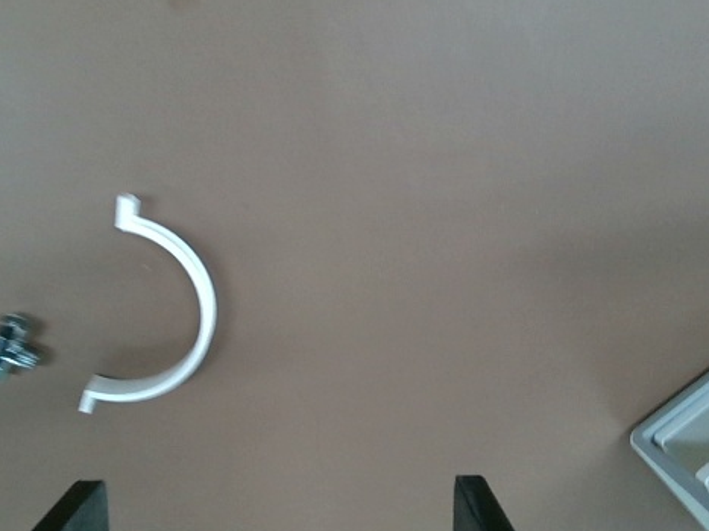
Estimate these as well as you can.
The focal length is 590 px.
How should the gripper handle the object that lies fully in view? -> It should grasp the thin curved band gently across its narrow width, avoiding excessive force that could bend or break it.
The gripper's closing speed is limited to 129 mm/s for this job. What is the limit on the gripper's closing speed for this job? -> 129 mm/s
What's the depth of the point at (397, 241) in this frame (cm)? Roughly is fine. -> Looks like 51 centimeters.
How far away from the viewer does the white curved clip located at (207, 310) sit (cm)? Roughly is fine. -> 49 centimeters from the camera.
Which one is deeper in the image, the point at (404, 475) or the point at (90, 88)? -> It would be the point at (404, 475).
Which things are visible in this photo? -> A white curved piece, a small shiny metallic object, the corner of a grey tray-like container and two dark gripper fingers are visible on a brown surface.
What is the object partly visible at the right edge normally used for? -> Holding or containing items
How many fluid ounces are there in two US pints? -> Two US pints contain 32 US fluid ounces.
